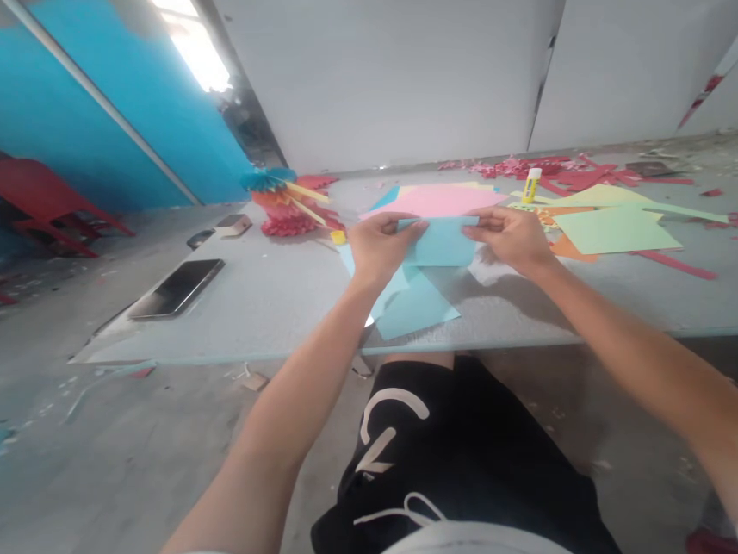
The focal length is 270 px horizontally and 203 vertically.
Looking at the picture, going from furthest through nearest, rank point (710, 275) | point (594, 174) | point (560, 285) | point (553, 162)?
point (553, 162), point (594, 174), point (710, 275), point (560, 285)

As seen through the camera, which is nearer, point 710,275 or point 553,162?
point 710,275

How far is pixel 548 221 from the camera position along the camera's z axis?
488 millimetres

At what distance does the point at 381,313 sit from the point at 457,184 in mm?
583

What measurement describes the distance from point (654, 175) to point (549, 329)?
717 millimetres

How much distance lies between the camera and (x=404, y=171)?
0.877 meters

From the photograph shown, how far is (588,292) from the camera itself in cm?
26.3

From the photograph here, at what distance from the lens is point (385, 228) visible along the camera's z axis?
344 mm

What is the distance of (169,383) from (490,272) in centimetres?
159.7

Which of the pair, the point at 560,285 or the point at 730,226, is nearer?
the point at 560,285

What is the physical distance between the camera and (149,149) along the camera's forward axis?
310.3cm

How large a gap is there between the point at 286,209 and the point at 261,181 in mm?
87

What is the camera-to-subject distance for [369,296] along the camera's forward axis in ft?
1.032

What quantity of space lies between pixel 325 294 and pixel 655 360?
15.73 inches

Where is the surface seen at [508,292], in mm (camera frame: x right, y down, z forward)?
(196, 30, 363)

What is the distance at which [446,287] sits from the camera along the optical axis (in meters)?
0.394

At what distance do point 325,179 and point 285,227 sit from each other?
41.4 centimetres

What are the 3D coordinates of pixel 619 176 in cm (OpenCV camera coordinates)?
(63.3, -34.1, 60.9)

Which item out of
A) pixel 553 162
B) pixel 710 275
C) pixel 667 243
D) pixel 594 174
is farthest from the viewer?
pixel 553 162

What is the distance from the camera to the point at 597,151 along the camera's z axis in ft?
2.561

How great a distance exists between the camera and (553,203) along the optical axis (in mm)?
541

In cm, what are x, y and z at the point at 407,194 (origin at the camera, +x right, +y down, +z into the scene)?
(10.4, -29.0, 71.6)
